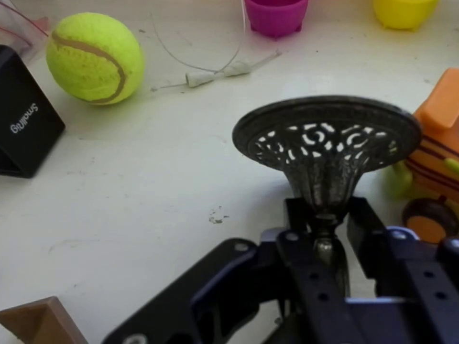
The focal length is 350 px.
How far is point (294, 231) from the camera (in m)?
0.131
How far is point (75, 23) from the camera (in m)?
0.235
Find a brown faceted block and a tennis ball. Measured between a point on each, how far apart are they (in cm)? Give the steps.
Brown faceted block: pixel (38, 320), depth ≈ 16.2 cm
Tennis ball: pixel (95, 59), depth ≈ 23.4 cm
Difference in the image plane ≈ 14.5 cm
Depth difference = 23.4 − 16.2 = 7.2 cm
Straight-line distance = √(difference in the image plane² + depth difference²) = √(14.5² + 7.2²) = 16.2 cm
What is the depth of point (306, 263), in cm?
10.4
